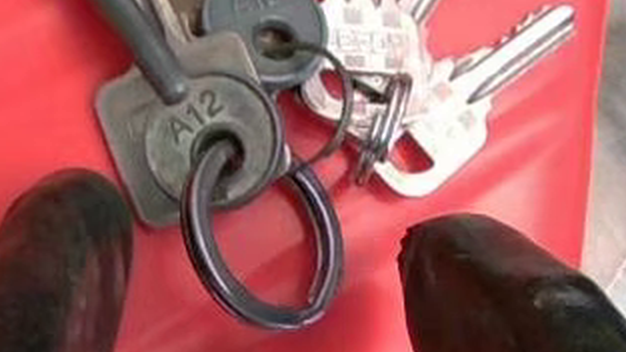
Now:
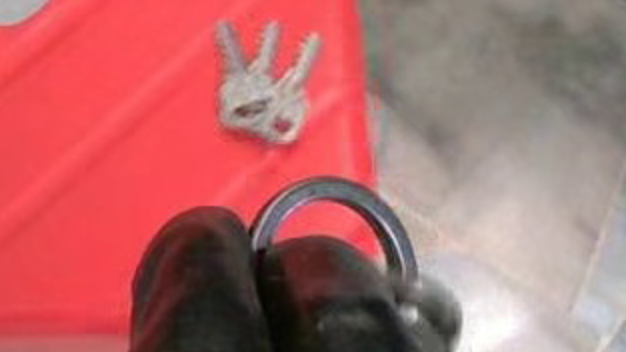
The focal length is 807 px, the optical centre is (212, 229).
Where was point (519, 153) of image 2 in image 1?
hidden
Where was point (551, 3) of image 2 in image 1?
out of view
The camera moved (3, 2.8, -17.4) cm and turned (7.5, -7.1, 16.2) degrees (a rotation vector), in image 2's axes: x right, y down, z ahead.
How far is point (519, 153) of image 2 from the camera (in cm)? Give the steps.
Same point in image 1: hidden, so can't triangulate
Estimated depth ≈ 79.1 cm
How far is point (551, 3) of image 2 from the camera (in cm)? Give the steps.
Same point in image 1: out of view, so can't triangulate
Estimated depth ≈ 85.1 cm
